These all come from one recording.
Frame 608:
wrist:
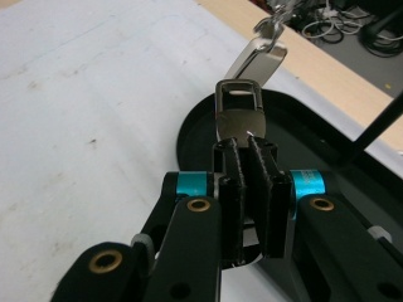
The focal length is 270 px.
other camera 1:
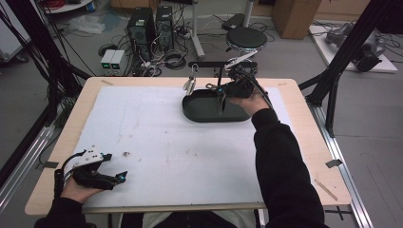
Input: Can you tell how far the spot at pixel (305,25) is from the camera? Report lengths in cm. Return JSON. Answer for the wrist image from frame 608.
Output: {"result_cm": 127.3}
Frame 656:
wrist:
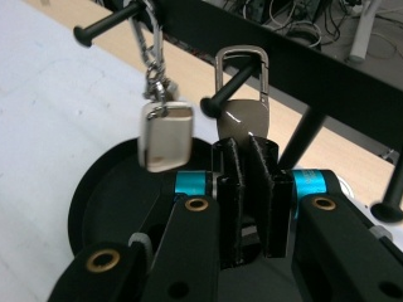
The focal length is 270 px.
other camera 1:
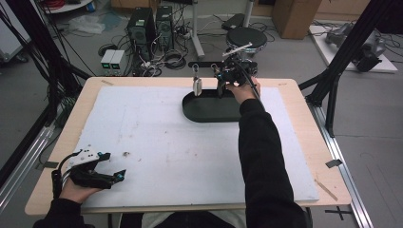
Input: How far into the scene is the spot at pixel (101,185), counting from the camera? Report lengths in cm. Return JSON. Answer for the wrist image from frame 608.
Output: {"result_cm": 29.2}
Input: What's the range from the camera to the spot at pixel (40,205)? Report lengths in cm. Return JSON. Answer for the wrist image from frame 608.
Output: {"result_cm": 28.5}
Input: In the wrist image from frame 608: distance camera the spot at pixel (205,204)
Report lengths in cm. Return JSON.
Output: {"result_cm": 7.1}
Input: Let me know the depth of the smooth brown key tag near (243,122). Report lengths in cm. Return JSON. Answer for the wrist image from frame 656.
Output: {"result_cm": 9.5}
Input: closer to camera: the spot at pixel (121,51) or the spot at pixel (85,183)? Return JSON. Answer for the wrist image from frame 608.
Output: {"result": "spot at pixel (85,183)"}
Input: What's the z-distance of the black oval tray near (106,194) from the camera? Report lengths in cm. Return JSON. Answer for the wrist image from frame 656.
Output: {"result_cm": 27.3}
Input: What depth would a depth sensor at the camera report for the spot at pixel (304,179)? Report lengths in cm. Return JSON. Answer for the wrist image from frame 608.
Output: {"result_cm": 8.0}
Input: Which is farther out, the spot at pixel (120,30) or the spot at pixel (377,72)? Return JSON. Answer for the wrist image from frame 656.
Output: {"result": "spot at pixel (377,72)"}
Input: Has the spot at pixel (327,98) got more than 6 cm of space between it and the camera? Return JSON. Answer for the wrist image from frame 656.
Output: {"result": true}
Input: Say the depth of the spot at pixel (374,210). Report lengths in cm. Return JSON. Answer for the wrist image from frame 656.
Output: {"result_cm": 7.5}
